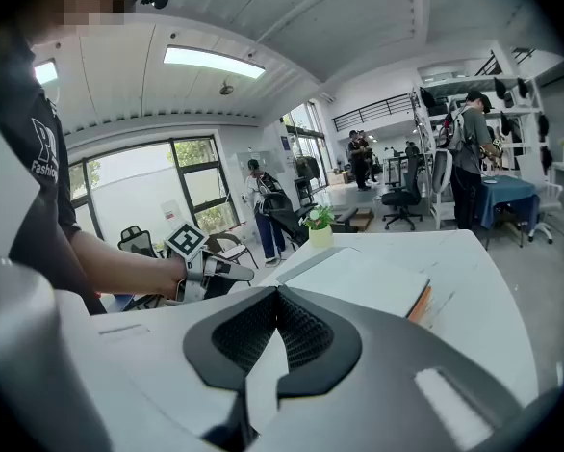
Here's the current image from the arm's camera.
From where this photo was taken, how far away is point <323, 128> (m)? Number only.

5.09

What's nearer the camera in this picture, point <262, 208> or point <194, 201>?

point <262, 208>

What depth does the camera see point <325, 289> at (m)? Number only.

0.27

Would you say point <236, 86> or point <186, 303> is farther from the camera?

point <236, 86>

How far does the camera sit from point <335, 172> (m)? Number only.

5.36

